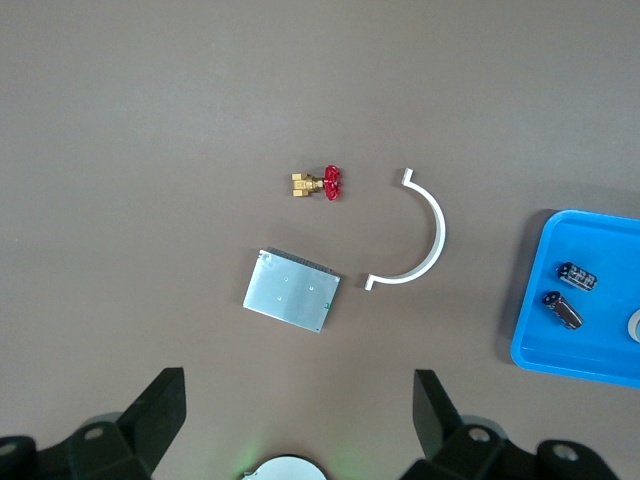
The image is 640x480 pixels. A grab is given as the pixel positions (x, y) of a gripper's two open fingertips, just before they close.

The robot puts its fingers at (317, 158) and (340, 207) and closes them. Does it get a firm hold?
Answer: Yes

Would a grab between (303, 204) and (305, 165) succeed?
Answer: Yes

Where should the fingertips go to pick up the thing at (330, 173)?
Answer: [[290, 192], [343, 180]]

